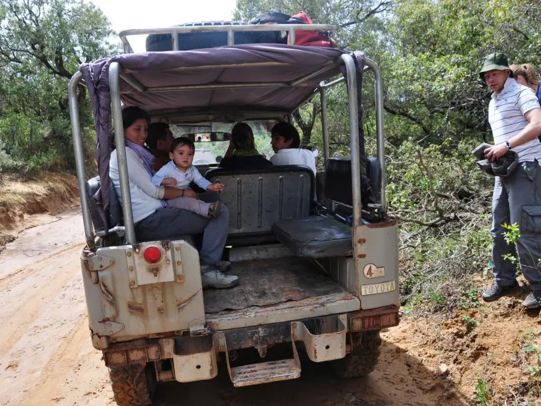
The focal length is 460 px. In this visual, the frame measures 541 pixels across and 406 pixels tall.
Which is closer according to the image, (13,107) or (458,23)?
(458,23)

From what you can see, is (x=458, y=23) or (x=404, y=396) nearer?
(x=404, y=396)

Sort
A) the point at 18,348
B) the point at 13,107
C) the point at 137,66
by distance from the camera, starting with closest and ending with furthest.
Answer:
the point at 137,66
the point at 18,348
the point at 13,107

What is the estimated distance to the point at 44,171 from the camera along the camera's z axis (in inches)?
587

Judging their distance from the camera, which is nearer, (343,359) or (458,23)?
(343,359)

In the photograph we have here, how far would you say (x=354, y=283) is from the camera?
3125 millimetres

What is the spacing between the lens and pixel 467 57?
7.01m

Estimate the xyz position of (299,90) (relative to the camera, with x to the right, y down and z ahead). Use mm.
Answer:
(319, -1218, 4941)

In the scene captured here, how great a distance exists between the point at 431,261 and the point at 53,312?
15.2ft

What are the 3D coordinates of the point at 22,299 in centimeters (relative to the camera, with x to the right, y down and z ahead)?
(-343, 133, 630)

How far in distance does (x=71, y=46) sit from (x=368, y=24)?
36.0ft

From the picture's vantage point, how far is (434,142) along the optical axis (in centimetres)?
862

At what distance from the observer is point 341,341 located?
294cm

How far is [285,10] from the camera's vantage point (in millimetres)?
15249

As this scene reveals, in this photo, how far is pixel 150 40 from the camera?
3749mm

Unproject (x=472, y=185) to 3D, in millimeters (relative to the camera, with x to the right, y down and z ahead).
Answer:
(2676, -231, 6028)

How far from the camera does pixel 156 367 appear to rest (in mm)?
3022

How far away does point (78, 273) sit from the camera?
749 cm

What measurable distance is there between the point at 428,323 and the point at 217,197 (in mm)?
2288

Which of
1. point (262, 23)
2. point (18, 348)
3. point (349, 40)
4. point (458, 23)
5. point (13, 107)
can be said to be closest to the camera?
point (262, 23)

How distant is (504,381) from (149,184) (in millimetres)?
2961

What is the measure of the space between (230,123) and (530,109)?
326 cm

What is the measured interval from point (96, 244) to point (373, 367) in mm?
2270
